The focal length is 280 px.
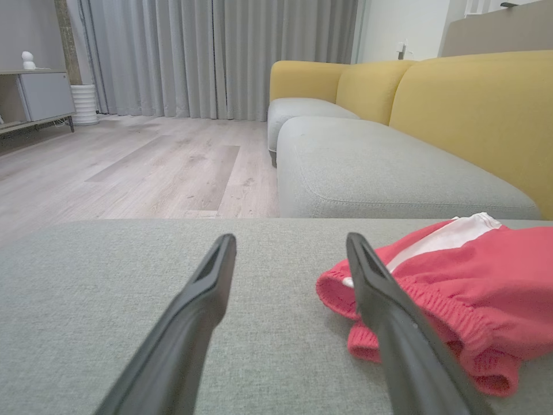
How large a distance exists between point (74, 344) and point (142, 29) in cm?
375.1

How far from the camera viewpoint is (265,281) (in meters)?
0.25

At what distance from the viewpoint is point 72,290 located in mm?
246

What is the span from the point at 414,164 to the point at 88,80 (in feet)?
12.12

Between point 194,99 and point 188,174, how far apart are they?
212.1cm

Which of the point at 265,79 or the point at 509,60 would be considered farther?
the point at 265,79

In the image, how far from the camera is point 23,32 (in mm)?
2279

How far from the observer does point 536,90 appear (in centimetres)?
67.5

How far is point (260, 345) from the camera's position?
0.19 metres

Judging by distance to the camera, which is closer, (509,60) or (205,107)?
(509,60)

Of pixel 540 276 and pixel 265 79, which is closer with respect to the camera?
pixel 540 276

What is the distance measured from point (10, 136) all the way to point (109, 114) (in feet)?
4.20

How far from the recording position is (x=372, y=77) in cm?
174.2

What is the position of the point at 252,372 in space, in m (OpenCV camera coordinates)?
(-0.016, 0.104, 0.174)

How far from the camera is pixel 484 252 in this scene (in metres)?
0.24

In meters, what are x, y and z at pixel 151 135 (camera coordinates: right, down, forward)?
(-1.063, -0.612, 2.470)

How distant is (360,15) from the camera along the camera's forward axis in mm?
2997
